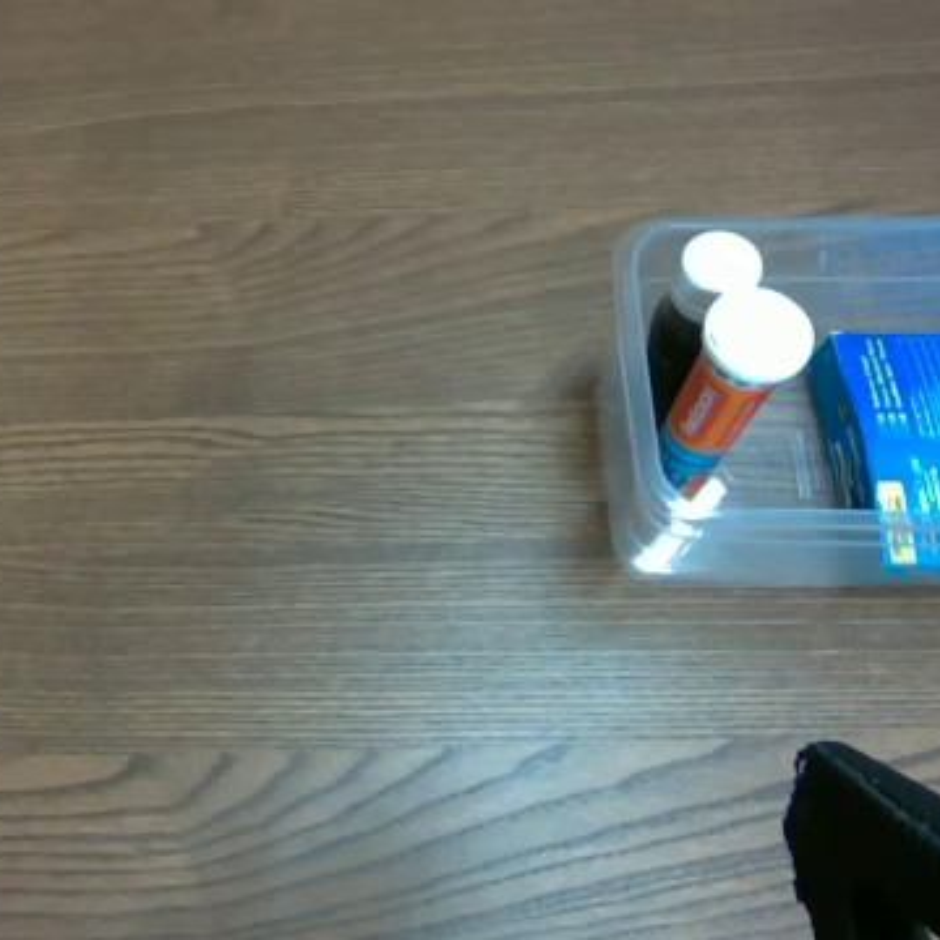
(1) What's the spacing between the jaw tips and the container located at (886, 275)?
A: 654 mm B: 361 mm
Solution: B
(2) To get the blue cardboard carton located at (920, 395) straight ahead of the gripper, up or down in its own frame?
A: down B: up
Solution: A
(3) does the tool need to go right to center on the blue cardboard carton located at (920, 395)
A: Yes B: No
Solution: A
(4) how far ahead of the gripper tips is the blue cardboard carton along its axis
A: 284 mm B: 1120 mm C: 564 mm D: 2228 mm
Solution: A
